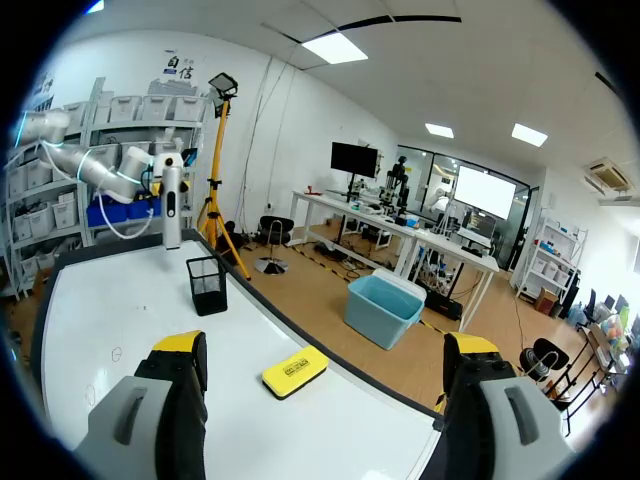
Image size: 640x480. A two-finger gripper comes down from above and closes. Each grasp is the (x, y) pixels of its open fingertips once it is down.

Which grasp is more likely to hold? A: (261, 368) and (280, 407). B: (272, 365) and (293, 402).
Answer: B

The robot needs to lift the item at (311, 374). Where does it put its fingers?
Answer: [[271, 364], [304, 398]]

